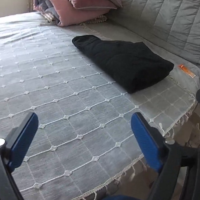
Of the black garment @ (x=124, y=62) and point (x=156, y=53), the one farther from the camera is point (x=156, y=53).
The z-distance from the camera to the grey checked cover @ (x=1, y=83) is 373mm.
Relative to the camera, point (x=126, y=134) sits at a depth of 355mm.
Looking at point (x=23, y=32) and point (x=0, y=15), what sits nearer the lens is point (x=23, y=32).
